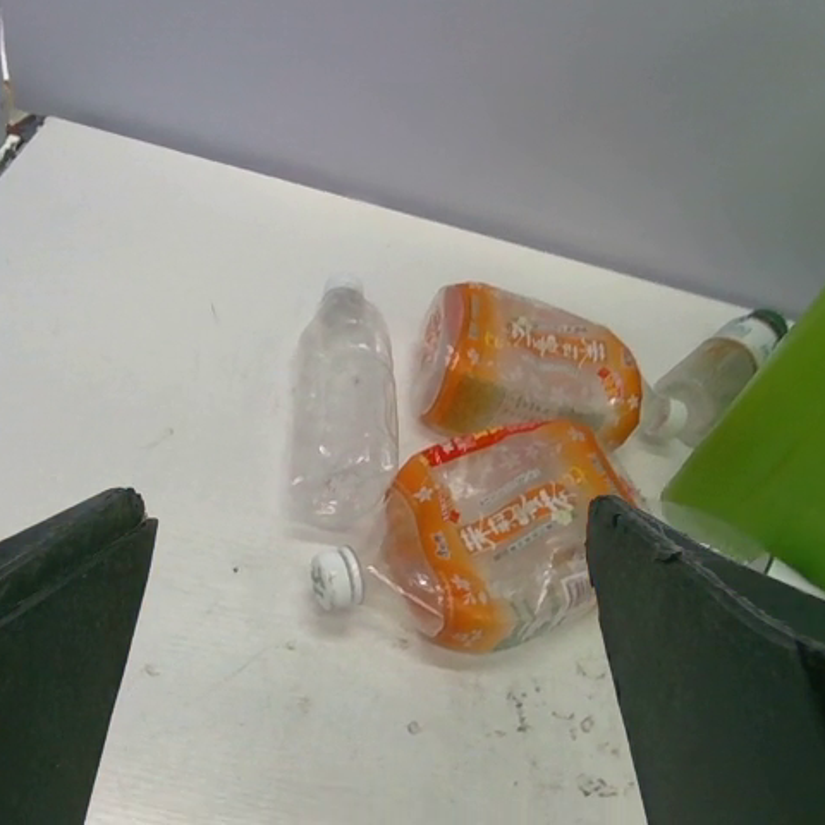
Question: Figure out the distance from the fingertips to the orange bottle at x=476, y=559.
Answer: Roughly 0.267 metres

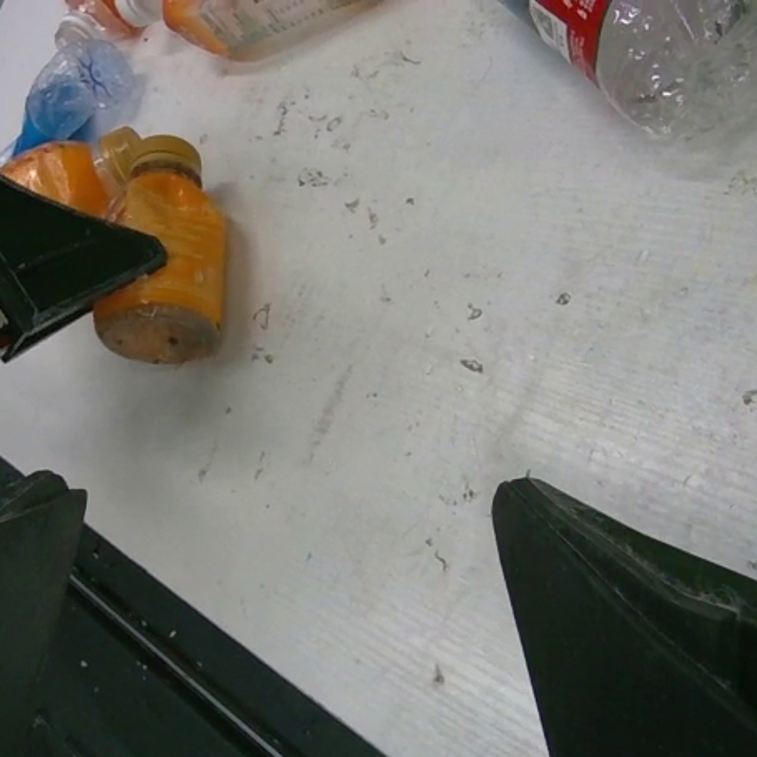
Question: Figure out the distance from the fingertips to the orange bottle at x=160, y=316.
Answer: Roughly 0.222 metres

